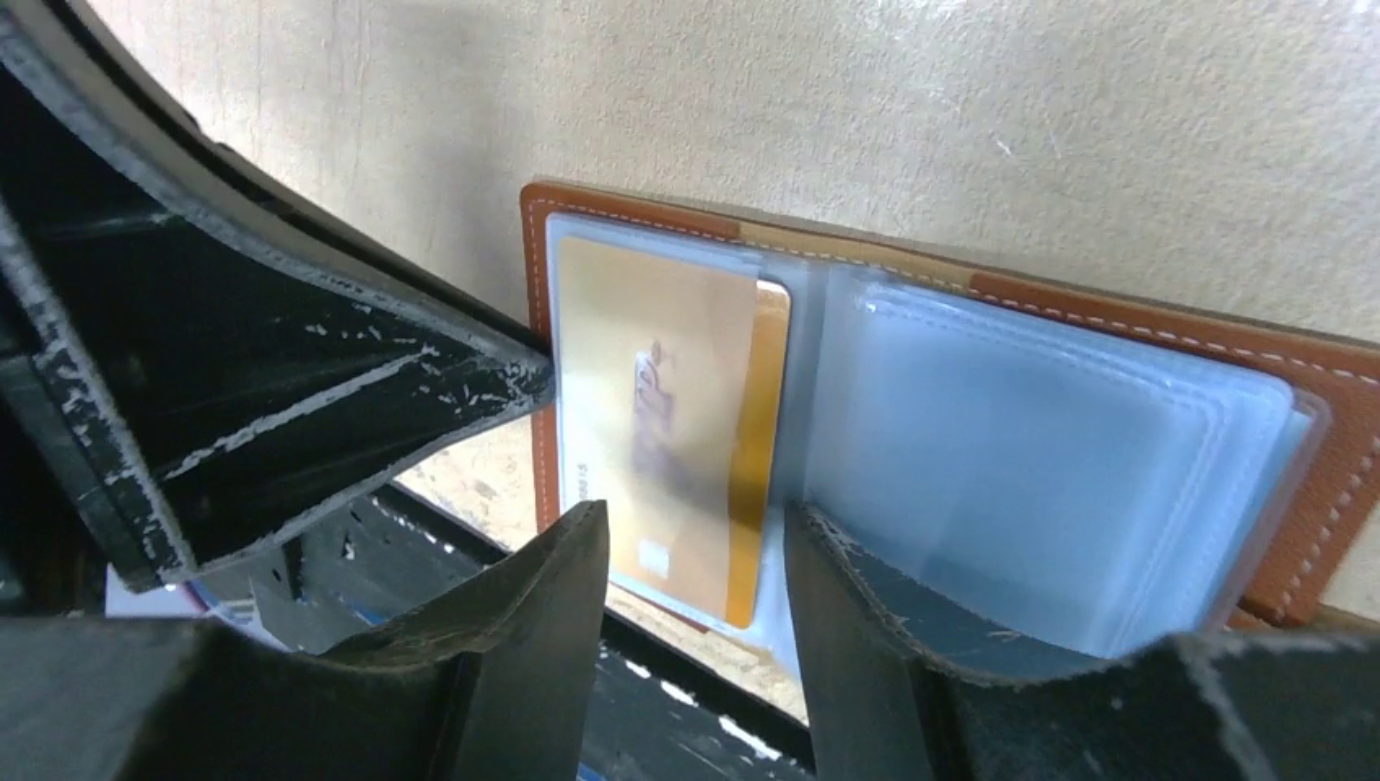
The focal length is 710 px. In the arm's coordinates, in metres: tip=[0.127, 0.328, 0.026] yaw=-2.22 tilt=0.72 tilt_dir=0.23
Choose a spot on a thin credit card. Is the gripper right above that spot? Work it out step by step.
Thin credit card: at (668, 324)
Where the gripper would land: (717, 507)
Offset right in the picture ≈ -0.011 m
Offset up in the picture ≈ 0.039 m
Picture right, in the arm's axes = (cos(yaw), sin(yaw)) = (cos(-2.22), sin(-2.22)) = (-0.605, -0.797)
Picture up, in the arm's axes = (-sin(yaw), cos(yaw)) = (0.797, -0.605)
Move = offset right × picture right + offset up × picture up = -0.011 × (-0.605, -0.797) + 0.039 × (0.797, -0.605) = (0.038, -0.015) m
New position = tip + move = (0.127, 0.328) + (0.038, -0.015) = (0.165, 0.313) m
Length of the move = √(0.038² + (-0.015)²) = 0.041 m
Lined up (within 0.02 m)? 0.041 ≥ 0.02, so no
